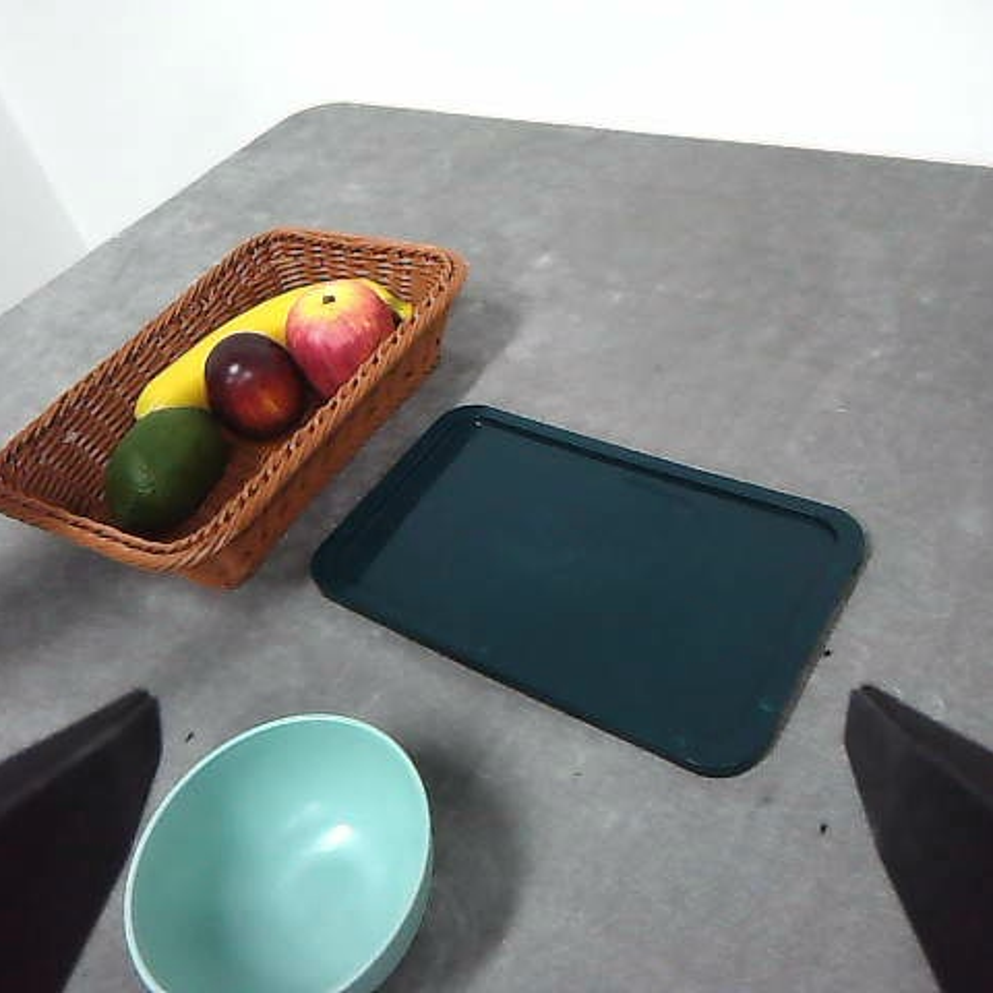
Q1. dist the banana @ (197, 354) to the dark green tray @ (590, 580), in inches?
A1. 12.3 in.

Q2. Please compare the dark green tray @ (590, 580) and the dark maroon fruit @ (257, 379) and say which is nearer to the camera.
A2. The dark green tray.

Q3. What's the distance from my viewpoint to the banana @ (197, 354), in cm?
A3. 61.8 cm.

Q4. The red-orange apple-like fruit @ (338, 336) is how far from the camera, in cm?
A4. 57.1 cm.

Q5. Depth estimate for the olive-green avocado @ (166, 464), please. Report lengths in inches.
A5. 21.4 in.

